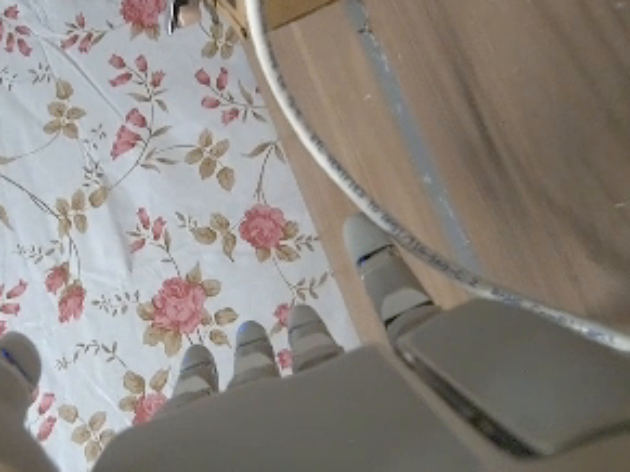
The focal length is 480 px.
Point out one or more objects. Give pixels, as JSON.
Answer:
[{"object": "cable", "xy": [477, 286]}]

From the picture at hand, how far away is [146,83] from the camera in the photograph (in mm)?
525

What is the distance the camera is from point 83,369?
44.8 cm

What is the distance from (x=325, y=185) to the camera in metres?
0.437

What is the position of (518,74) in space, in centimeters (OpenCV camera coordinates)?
(6.2, -4.8, 18.6)

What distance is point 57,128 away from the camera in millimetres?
498

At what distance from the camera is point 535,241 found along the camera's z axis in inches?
8.30

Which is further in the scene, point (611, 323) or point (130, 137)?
point (130, 137)

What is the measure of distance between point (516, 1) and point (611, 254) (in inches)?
3.07

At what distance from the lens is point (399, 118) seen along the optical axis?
0.273 meters

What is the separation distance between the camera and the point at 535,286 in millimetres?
221

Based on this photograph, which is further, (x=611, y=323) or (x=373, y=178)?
(x=373, y=178)

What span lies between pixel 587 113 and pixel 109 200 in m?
0.440

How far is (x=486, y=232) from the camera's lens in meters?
0.239

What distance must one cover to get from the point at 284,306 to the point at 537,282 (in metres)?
0.308

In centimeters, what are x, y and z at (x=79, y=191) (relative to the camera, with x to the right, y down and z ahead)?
(-25.9, -4.6, 48.6)

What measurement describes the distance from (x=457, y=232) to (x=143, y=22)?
44.6cm

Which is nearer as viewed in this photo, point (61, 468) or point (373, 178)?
point (373, 178)
